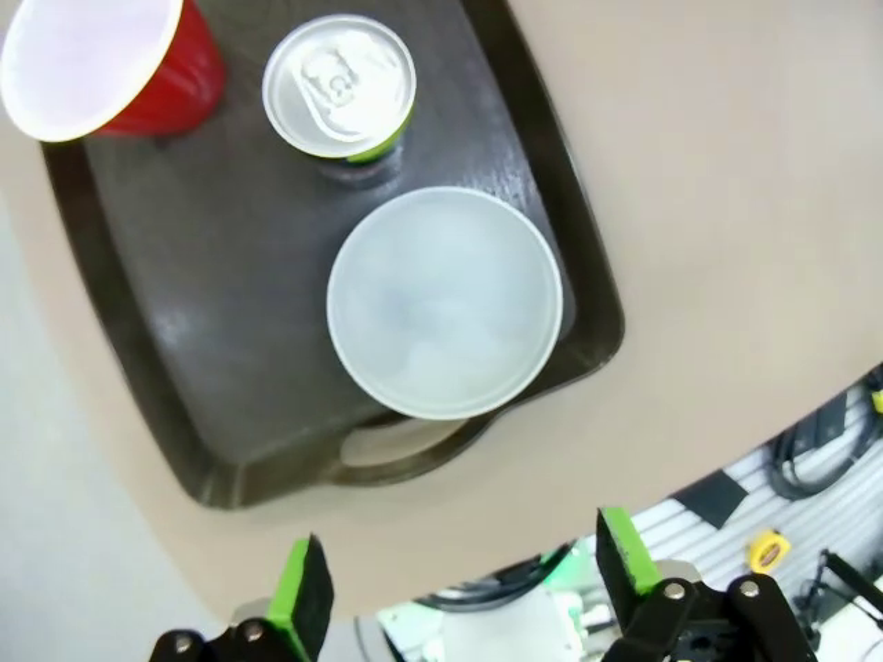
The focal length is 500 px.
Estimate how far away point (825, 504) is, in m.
0.550
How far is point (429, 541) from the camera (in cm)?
33.3
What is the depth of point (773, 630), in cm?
6.7
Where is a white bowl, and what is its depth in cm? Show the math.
Position in the image: (446, 302)
Endpoints: (444, 188), (444, 419)
Size in the image = 419 − 188 = 231 px
Real size ≈ 11.1 cm
Depth = focal length × real size / size in the image = 500 × 11.1 / 231 = 24.0 cm
